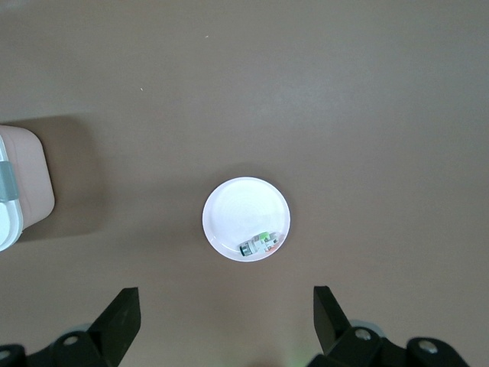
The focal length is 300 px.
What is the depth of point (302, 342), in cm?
68.7
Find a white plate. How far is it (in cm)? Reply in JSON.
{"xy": [245, 208], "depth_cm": 63.0}
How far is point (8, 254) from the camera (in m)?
0.662
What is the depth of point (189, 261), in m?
0.658
